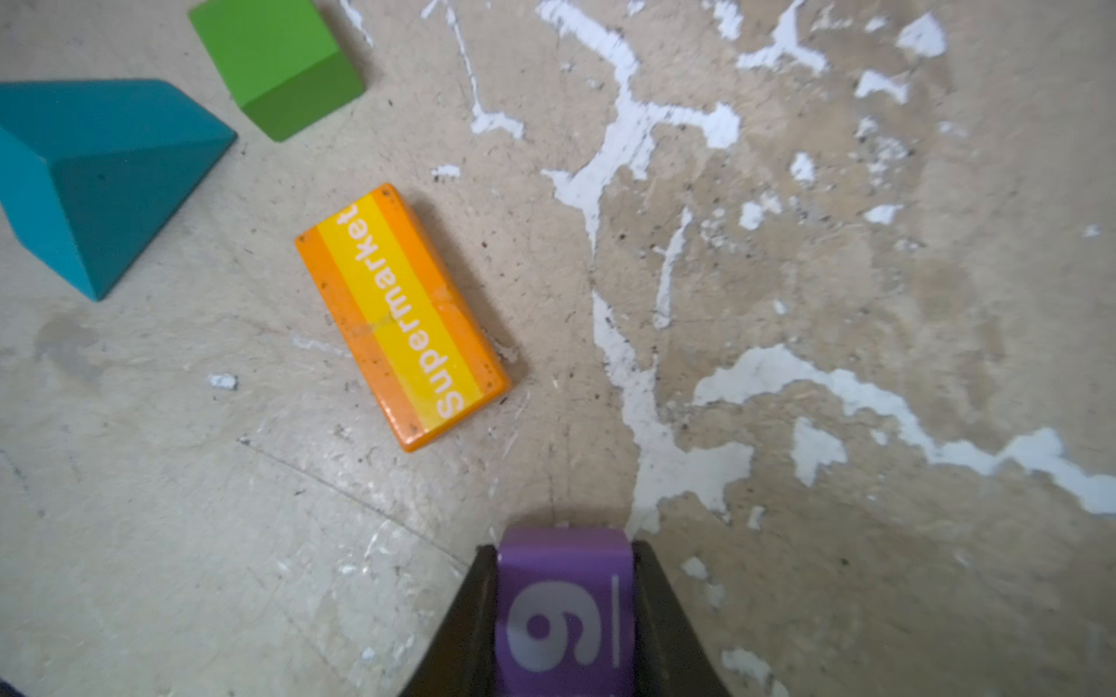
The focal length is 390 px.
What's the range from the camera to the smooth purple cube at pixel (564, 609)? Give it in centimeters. Around 8.0 cm.
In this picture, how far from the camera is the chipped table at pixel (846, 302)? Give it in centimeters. Around 11.4 cm.
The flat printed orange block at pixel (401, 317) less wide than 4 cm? Yes.
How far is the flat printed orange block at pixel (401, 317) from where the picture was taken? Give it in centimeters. Around 9.6 cm.
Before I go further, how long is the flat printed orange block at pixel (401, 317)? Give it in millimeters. Around 58 mm.
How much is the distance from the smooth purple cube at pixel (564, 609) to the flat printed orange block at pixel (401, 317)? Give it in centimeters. Around 7.1 cm.
